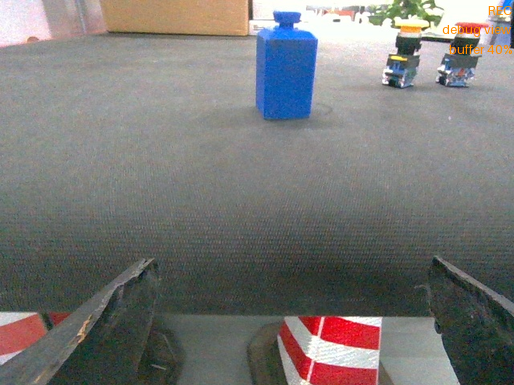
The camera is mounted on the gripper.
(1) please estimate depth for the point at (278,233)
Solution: 0.173 m.
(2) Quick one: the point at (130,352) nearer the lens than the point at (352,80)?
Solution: Yes.
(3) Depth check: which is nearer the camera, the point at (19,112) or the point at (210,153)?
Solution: The point at (210,153).
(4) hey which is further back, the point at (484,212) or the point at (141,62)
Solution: The point at (141,62).
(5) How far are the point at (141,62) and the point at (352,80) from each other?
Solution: 0.349 m.
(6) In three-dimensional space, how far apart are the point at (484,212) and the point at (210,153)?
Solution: 0.177 m.
